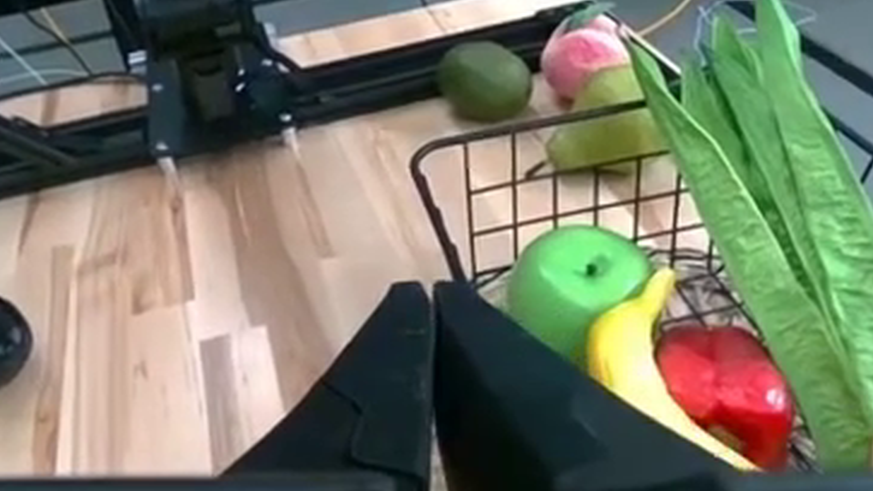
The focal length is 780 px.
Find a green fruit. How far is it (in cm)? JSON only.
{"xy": [484, 73], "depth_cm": 63.4}
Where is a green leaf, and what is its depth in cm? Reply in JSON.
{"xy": [785, 311], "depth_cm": 35.4}
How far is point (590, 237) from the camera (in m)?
0.42
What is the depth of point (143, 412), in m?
0.46
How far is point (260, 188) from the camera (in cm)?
62.6
